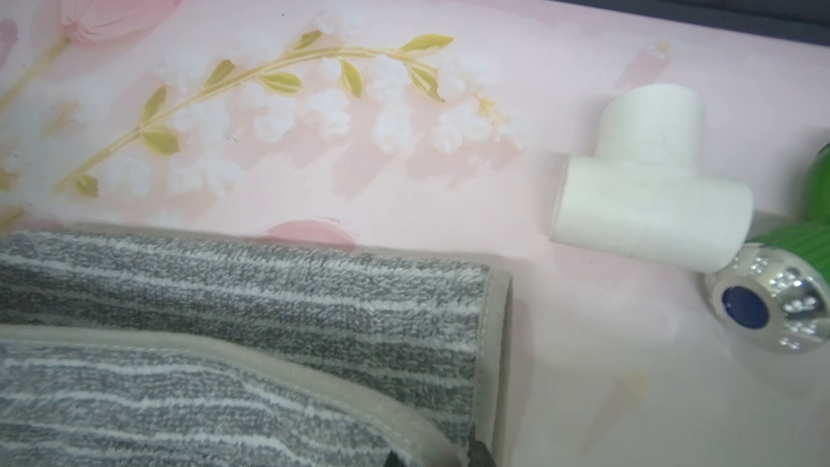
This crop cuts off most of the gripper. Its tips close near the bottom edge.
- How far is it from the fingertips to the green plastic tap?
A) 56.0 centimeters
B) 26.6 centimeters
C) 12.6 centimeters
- C
